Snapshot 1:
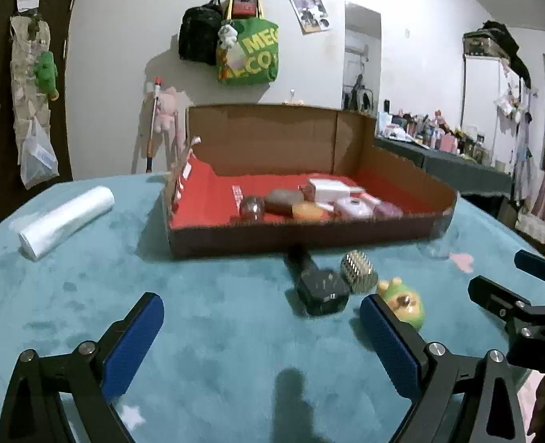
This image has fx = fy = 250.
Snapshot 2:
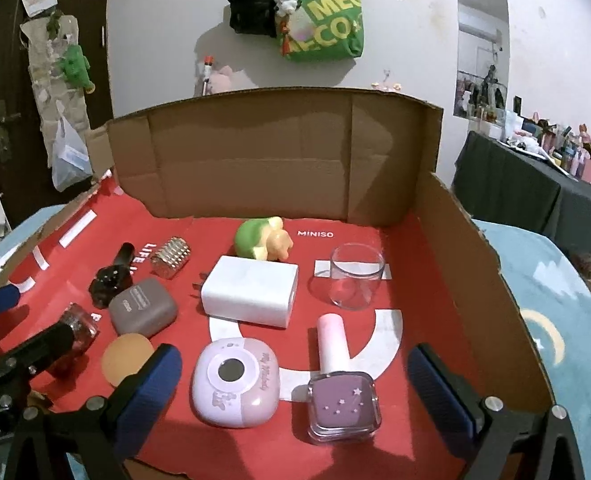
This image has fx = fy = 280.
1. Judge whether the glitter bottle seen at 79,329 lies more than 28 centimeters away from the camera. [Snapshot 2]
no
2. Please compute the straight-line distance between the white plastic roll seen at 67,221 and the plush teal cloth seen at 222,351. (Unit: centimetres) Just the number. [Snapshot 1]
25.5
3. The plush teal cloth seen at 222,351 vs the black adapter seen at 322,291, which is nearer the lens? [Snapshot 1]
plush teal cloth
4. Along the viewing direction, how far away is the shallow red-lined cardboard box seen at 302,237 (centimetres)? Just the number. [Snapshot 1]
23.5
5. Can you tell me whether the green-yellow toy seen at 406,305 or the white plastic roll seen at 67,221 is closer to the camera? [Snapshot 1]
green-yellow toy
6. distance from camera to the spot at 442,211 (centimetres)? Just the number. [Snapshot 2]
18.6
